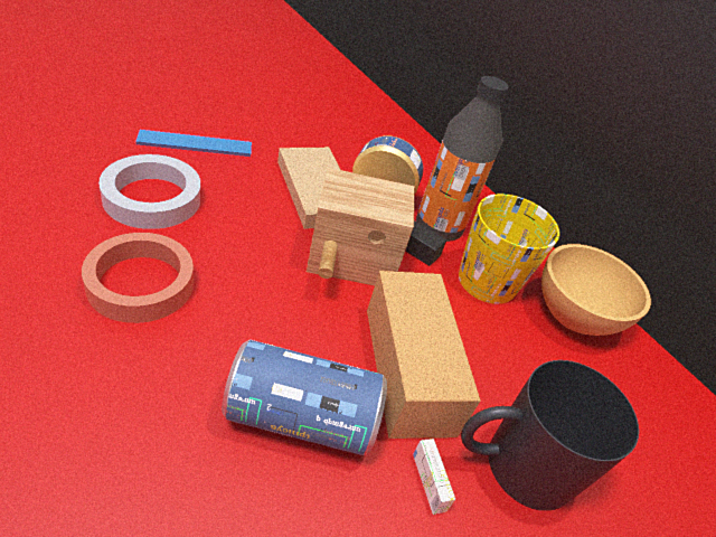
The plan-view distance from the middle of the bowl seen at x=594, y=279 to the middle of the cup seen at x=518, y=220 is 0.104 meters.
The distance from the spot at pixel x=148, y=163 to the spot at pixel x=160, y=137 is 0.087 meters.
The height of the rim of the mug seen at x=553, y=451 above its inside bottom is 0.090 meters.
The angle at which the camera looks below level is 43°.
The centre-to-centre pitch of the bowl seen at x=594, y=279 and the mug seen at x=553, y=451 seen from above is 0.215 meters.
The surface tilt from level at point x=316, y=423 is 66°.
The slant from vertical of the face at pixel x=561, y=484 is 3°.
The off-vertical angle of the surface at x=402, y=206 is 90°.
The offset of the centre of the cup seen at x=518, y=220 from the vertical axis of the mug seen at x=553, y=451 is 0.228 meters.
